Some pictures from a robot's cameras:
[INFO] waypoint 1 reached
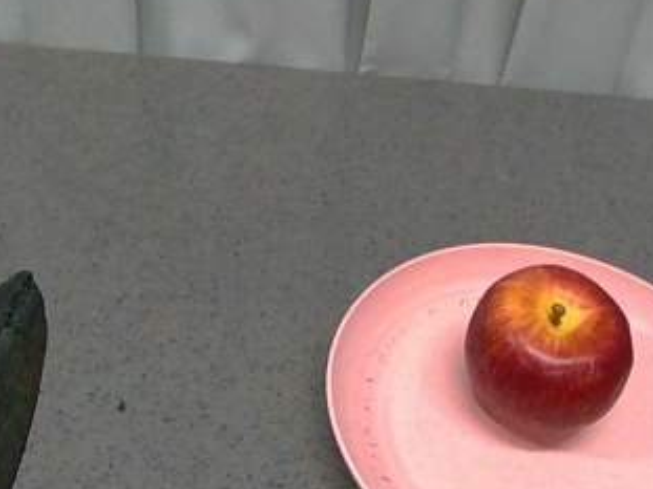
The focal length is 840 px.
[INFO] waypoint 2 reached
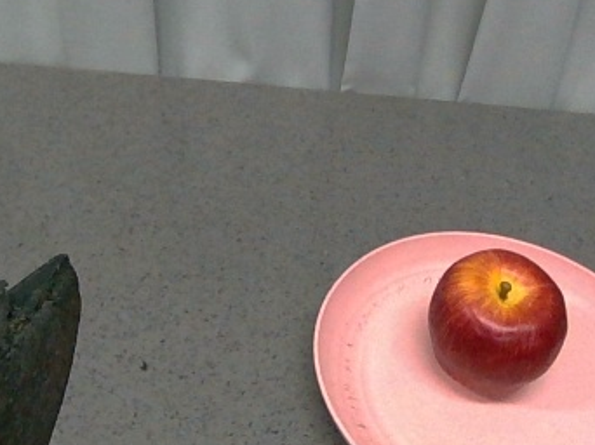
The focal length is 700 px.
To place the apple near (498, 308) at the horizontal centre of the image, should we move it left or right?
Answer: left
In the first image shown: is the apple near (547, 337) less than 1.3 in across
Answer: nope
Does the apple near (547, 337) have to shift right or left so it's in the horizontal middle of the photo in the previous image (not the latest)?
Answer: left
